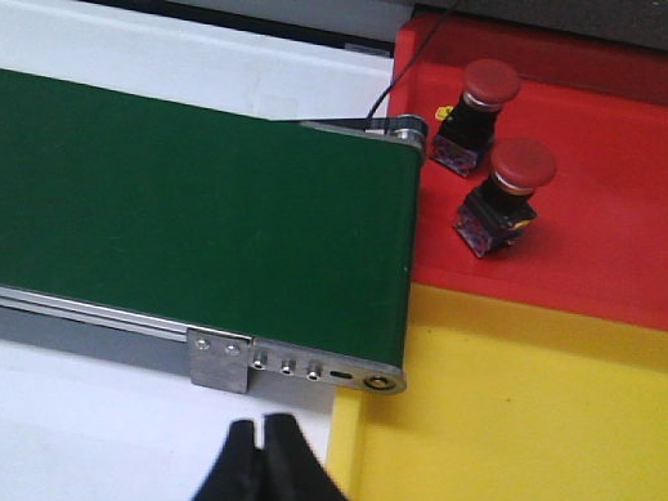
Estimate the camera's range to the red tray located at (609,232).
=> Maybe 45.0 cm.
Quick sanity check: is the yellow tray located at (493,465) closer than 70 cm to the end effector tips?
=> yes
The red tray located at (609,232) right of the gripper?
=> yes
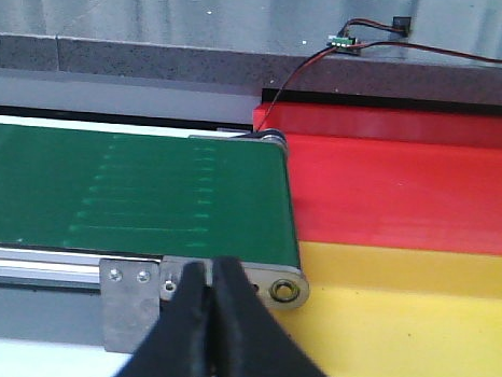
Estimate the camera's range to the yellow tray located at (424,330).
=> Maybe 34.1 cm.
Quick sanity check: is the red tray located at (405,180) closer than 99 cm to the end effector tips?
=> yes
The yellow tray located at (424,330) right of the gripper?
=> yes
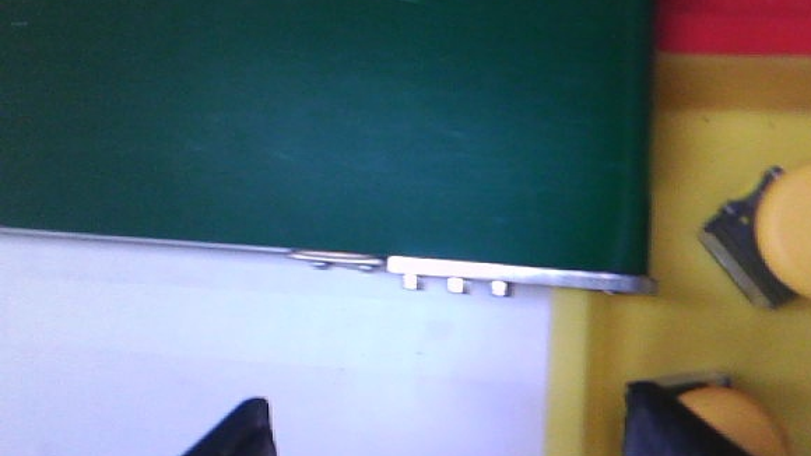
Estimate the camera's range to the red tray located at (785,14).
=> Maybe 23.5 cm.
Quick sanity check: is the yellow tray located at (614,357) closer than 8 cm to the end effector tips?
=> no
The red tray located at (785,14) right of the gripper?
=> yes
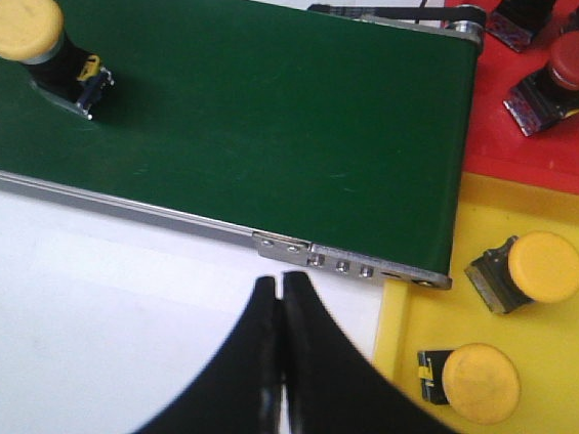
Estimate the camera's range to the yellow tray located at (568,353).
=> Maybe 32.5 cm.
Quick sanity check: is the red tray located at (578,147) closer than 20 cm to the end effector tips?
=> no
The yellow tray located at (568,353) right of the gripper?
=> yes
